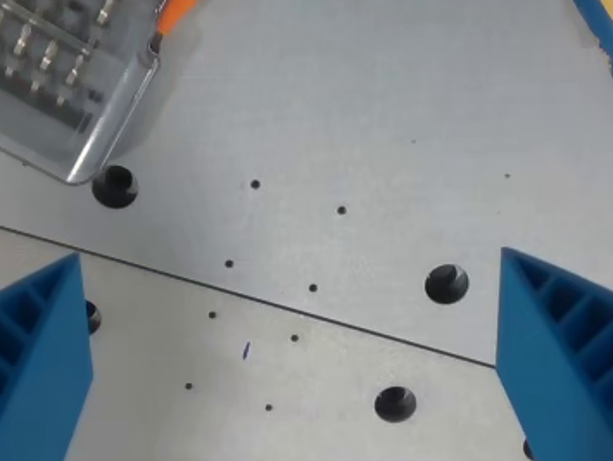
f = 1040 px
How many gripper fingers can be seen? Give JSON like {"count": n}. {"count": 2}
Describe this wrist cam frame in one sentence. Two blue gripper fingers hover over a grey metal surface dotted with holes and crossed by a dark seam, with a clear plastic case holding small metallic pieces at the top left and bits of orange and blue at the top edge.
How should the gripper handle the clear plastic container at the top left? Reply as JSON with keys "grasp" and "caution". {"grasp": "close the fingers on opposite sides of its rim or edge, with light force", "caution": "keep it level so the small metallic pieces inside don't shift or spill, and don't squeeze hard enough to crack the plastic"}
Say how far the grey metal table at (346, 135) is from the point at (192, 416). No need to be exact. About 14 centimetres
